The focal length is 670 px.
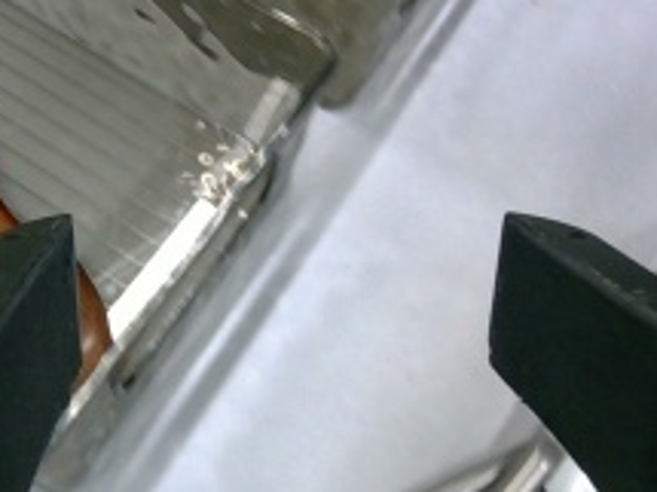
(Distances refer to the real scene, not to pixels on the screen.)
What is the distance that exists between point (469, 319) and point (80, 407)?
15.8 cm

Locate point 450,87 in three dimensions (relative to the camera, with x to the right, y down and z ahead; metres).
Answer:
(0.055, -0.073, 0.310)

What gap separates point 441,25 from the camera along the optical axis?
32.5 cm

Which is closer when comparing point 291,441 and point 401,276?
point 291,441

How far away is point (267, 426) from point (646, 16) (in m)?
0.286

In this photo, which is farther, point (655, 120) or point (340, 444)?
point (655, 120)

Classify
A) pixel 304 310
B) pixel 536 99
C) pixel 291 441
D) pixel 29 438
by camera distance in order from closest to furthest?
1. pixel 29 438
2. pixel 291 441
3. pixel 304 310
4. pixel 536 99

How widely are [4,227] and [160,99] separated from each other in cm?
8.4

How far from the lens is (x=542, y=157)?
0.997 feet

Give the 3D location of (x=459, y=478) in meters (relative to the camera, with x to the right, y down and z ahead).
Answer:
(0.043, 0.078, 0.235)

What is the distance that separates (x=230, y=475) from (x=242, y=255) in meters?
0.079

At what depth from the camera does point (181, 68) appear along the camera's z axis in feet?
0.828

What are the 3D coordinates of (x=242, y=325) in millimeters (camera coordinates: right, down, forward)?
(-32, 29, 241)

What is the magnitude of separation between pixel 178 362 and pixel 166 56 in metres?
0.118

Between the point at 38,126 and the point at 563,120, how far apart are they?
0.231 meters

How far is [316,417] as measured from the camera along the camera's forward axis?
23.4 centimetres

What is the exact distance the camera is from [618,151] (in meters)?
0.315

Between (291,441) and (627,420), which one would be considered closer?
(627,420)

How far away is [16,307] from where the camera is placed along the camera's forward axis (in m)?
0.073

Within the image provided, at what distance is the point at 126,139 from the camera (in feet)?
0.852

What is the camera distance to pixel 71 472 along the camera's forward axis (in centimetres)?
19.8

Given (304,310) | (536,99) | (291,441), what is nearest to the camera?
(291,441)

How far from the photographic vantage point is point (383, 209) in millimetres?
275
